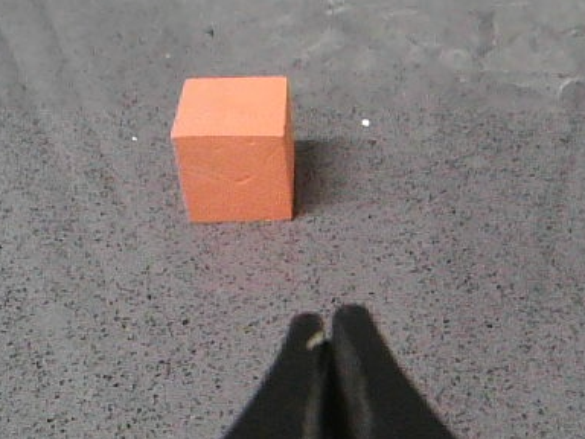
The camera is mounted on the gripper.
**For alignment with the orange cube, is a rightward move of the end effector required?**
No

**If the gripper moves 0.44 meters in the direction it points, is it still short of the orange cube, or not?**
No

